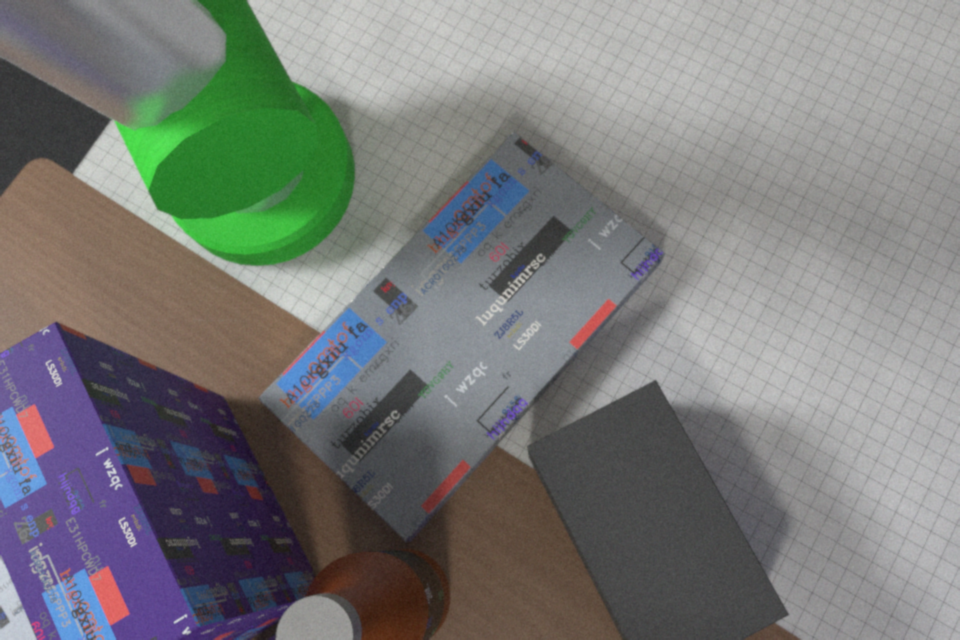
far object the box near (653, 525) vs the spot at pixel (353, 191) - The spot at pixel (353, 191)
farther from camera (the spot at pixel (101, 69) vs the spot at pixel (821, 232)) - The spot at pixel (821, 232)
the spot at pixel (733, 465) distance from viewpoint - 57 cm
